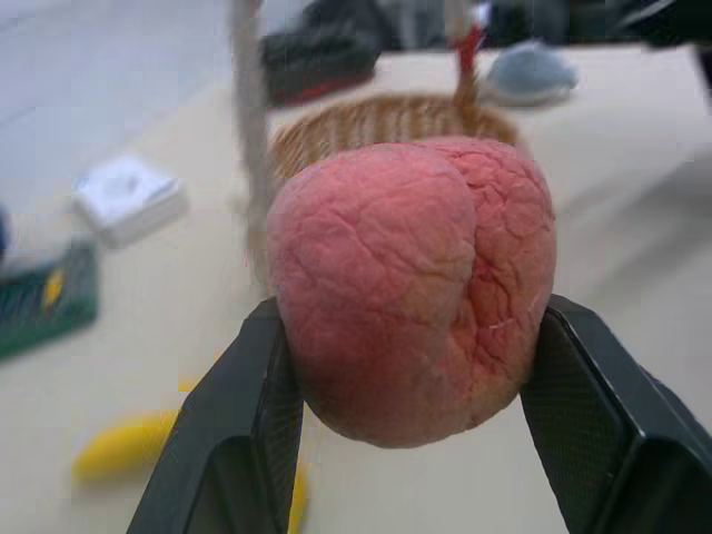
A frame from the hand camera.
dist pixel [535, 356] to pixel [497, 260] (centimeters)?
I'd say 2.1 cm.
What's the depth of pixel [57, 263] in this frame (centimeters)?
About 41.9 cm.
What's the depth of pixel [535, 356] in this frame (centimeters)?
Pixel [535, 356] sits about 8.1 cm away.
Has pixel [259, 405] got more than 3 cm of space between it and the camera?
yes
